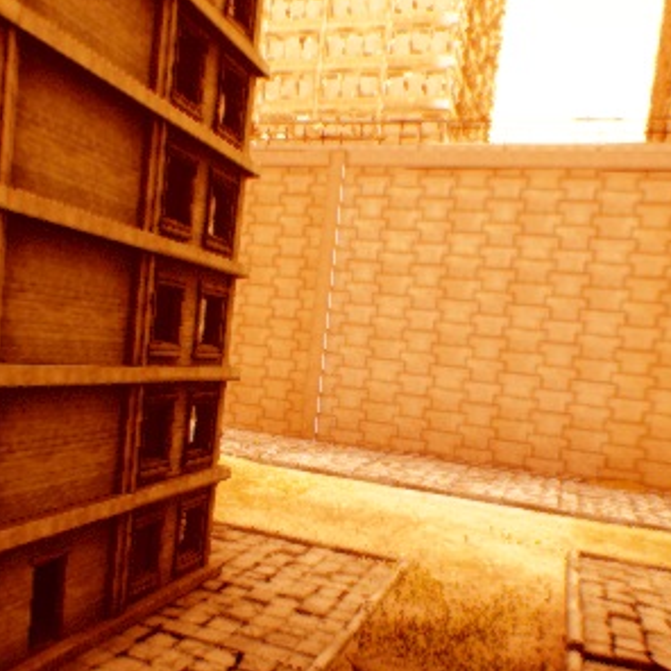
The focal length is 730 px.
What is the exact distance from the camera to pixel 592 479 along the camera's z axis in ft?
137

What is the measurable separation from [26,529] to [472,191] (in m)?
36.4

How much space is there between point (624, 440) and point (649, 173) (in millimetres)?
14725

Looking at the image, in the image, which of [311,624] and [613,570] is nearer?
[311,624]

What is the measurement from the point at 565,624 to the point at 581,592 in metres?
3.42

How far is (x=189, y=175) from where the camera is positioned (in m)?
19.2

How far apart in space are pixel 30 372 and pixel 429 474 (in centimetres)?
2803

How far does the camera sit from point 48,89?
45.4ft

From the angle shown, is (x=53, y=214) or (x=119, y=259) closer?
(x=53, y=214)

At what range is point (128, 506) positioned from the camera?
16777 millimetres

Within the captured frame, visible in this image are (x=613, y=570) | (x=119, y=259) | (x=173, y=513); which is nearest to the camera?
(x=119, y=259)

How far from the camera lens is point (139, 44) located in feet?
54.3

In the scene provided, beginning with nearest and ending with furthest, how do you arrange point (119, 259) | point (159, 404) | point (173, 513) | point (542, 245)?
point (119, 259), point (159, 404), point (173, 513), point (542, 245)

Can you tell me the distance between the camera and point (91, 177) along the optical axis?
50.0ft

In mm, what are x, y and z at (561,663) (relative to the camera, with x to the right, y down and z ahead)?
(5650, 8334, 18141)

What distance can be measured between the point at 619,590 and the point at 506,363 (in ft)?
68.8

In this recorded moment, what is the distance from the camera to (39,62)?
13.6 m

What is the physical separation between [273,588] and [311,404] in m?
25.6

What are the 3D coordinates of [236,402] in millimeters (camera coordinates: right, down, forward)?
(-6812, 4683, 48581)

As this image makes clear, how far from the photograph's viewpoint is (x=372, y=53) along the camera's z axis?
5687 cm

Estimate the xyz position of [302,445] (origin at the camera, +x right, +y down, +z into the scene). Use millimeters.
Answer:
(-2126, 6858, 43870)

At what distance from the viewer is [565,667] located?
17428mm

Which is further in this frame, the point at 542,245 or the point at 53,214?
the point at 542,245
